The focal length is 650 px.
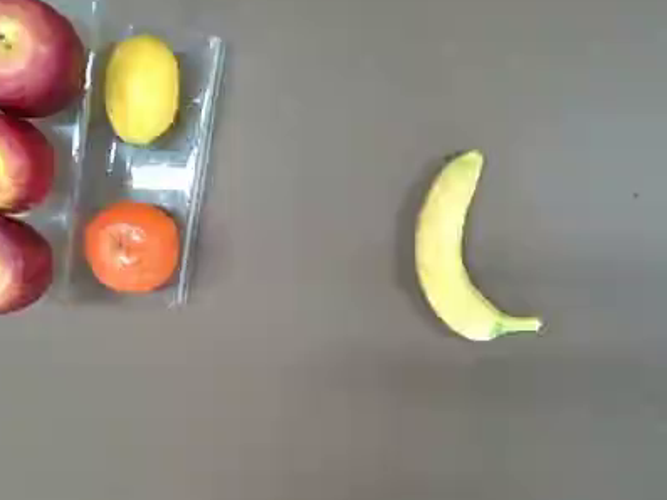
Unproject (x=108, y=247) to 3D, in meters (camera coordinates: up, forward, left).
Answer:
(0.002, 0.498, 0.174)

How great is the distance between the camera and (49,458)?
1.915ft

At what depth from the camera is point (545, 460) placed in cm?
60.9

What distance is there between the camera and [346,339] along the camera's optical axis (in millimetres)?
593

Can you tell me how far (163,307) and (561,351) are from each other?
36.6 cm

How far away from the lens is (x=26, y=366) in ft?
1.89

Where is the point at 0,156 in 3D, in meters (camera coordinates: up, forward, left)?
(0.062, 0.429, 0.221)

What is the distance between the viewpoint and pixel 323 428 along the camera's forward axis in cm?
59.6

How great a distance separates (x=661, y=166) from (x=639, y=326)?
143 mm

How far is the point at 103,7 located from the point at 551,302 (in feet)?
1.54

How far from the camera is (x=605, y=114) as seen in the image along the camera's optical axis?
59.2 cm

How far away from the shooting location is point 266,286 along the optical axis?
1.920 ft

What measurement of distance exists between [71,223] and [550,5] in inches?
17.58

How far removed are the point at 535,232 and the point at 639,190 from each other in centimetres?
9.8

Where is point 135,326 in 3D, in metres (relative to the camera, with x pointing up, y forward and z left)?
(-0.070, 0.581, 0.180)

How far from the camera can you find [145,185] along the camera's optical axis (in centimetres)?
56.8

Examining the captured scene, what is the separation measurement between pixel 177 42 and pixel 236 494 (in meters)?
0.41

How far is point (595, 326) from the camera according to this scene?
604mm
